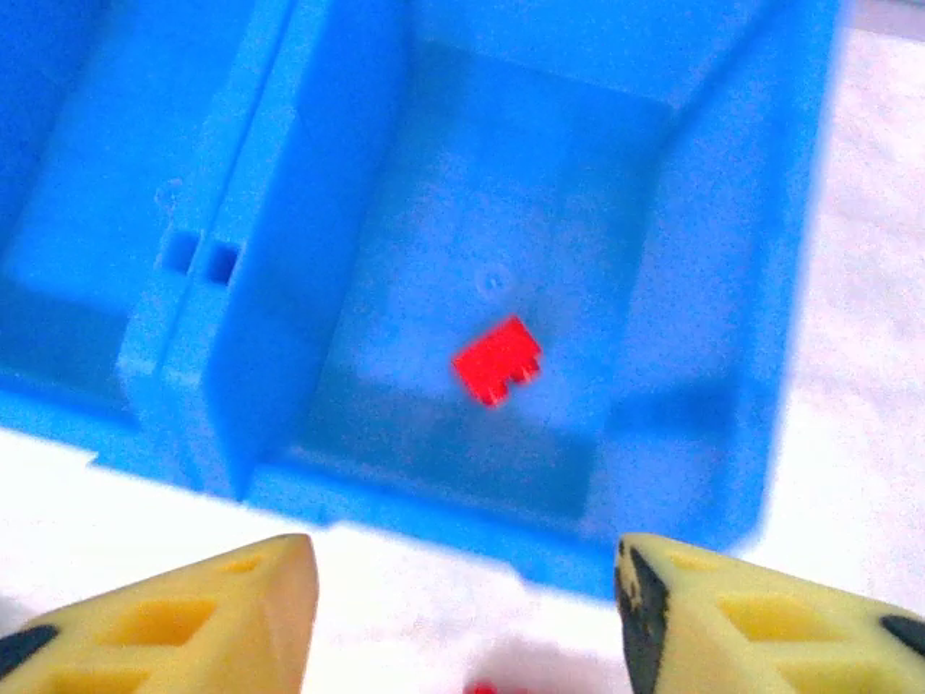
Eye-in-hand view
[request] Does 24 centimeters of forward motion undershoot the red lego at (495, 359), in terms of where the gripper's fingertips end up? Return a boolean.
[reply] false
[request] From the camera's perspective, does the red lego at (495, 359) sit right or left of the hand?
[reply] right
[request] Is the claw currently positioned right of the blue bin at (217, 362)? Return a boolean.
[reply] true
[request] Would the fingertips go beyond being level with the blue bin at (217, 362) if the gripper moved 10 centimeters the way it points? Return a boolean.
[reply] true
